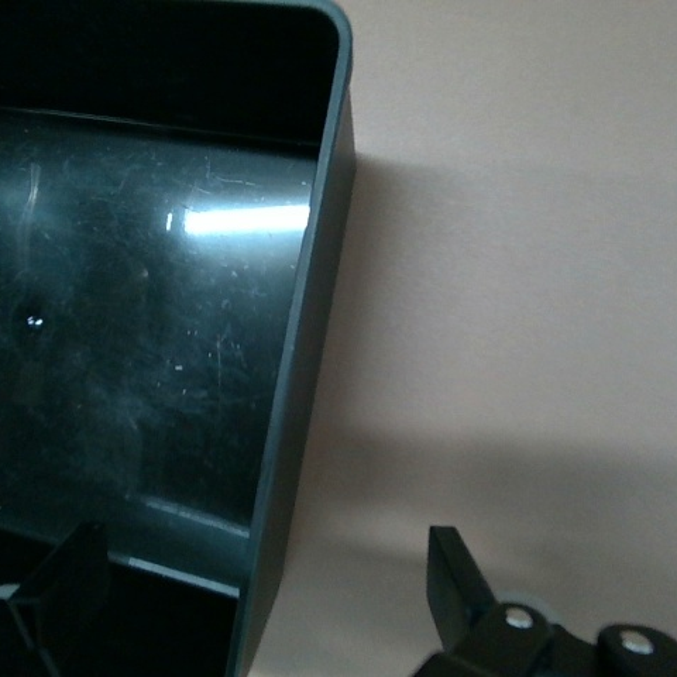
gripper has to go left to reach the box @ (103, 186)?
Yes.
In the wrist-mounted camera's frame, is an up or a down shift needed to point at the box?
Up.
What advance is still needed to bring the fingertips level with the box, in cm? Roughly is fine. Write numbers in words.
Fourteen centimetres.
